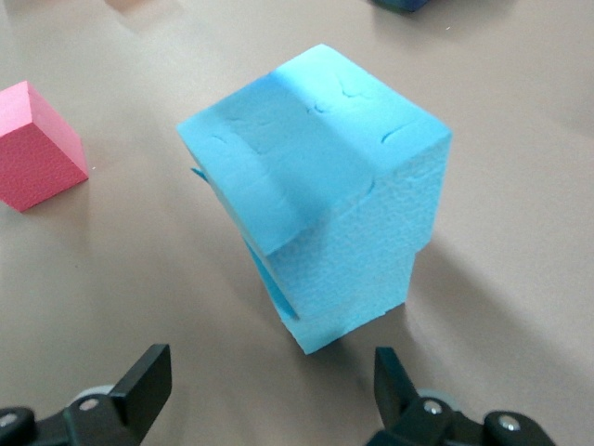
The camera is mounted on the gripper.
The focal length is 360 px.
i need the depth for the top block at (316,167)
I need it in m. About 0.100 m.
What's the distance from my viewpoint to the spot at (200,60) (m)? About 0.355 m.
Please estimate how far the spot at (445,187) lies from the spot at (374,339). I need it in m. About 0.108 m.
Check whether the distance from the camera to the spot at (445,187) exceeds 0.5 m. True or false? False.
